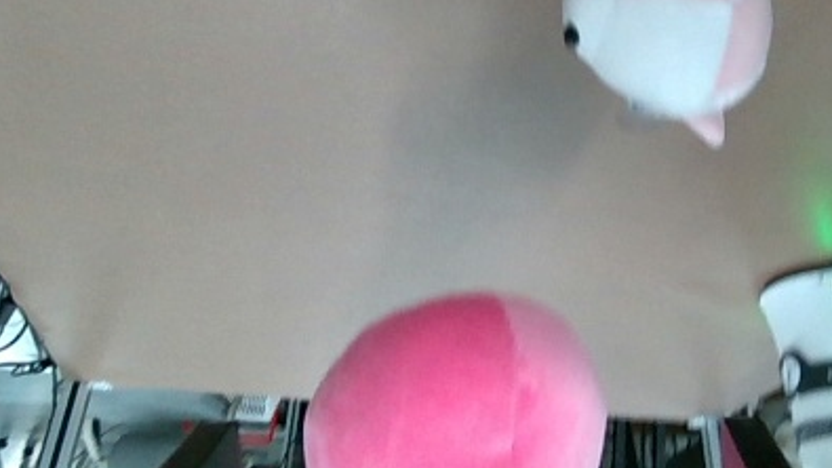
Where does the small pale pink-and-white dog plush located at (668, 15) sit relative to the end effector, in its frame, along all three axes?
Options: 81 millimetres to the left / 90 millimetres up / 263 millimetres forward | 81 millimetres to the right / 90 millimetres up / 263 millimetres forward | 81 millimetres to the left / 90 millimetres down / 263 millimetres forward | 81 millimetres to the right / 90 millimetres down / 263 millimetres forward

81 millimetres to the right / 90 millimetres up / 263 millimetres forward

